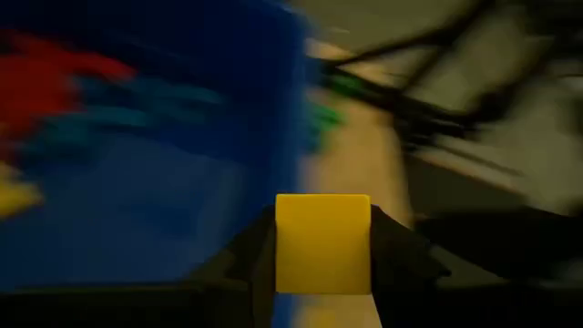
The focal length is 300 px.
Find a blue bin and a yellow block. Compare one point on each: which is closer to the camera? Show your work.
Blue bin: pixel (150, 204), depth ≈ 40.2 cm
Yellow block: pixel (322, 221), depth ≈ 9.1 cm
Depths: 9.1 < 40.2
Closer: yellow block
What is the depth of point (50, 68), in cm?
41.6
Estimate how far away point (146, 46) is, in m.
0.471
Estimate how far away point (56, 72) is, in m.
0.416
